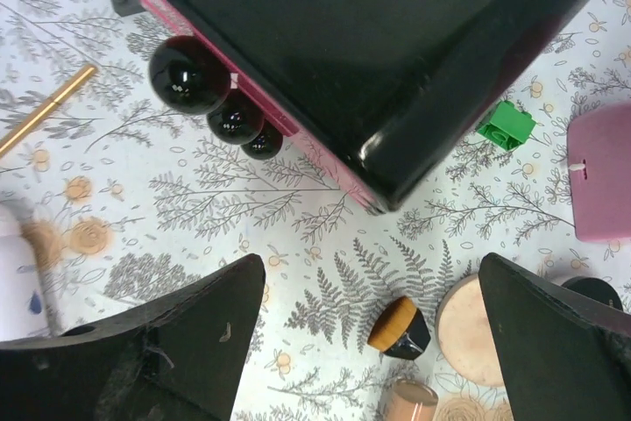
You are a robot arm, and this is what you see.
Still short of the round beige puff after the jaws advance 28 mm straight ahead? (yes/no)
Yes.

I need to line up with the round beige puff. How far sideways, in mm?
72 mm to the right, approximately.

